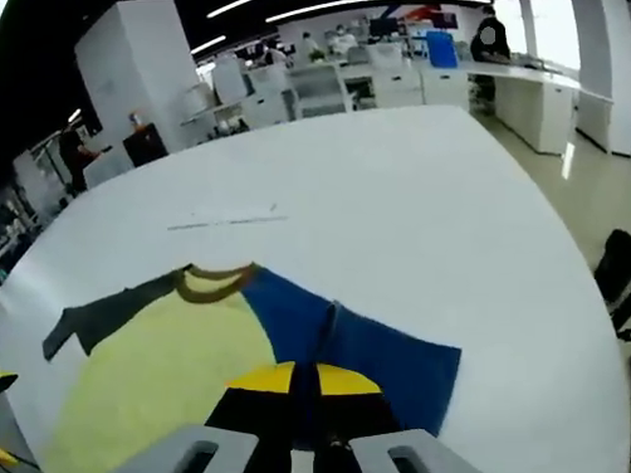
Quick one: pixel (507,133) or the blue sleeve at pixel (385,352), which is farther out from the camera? pixel (507,133)
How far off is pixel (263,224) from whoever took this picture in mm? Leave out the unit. 436
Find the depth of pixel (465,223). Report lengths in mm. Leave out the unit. 330
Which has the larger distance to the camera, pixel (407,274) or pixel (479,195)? pixel (479,195)
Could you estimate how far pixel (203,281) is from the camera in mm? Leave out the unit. 353
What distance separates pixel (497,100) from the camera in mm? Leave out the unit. 2373
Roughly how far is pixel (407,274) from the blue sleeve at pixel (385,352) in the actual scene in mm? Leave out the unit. 105
